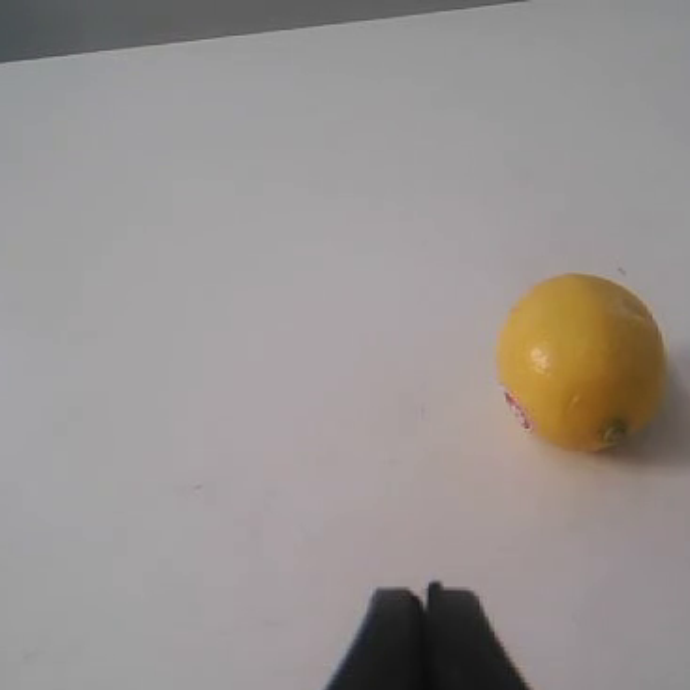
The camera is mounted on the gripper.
<question>So if I just push forward from here, do I pass within 2 cm of the lemon near (580, 361)?
(a) No (b) Yes</question>
<answer>a</answer>
<question>Would moving the gripper 43 cm in its pointing direction leave it still before the lemon near (580, 361)?
(a) Yes (b) No</question>
<answer>b</answer>
